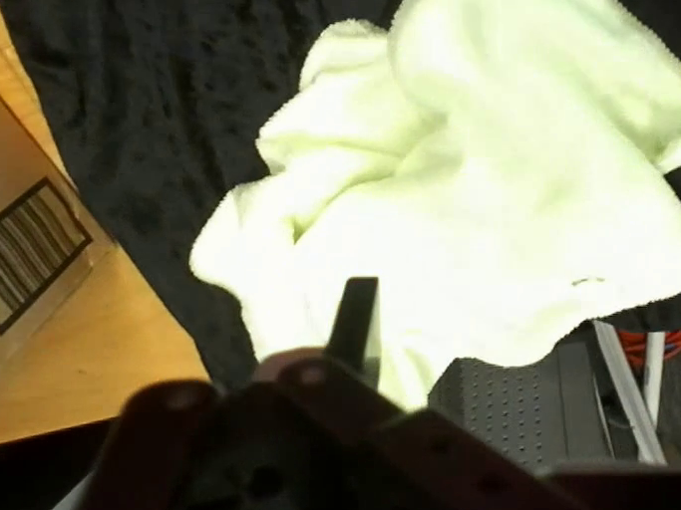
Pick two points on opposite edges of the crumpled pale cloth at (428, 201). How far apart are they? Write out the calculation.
True size ~ 23.7 cm
Endpoints: (250, 340), (649, 30)
Size in pixels = sqrt((649 - 250)**2 + (340 - 30)**2) = 505 px
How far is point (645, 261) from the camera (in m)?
0.311
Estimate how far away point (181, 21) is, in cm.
31.6
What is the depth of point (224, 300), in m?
0.381
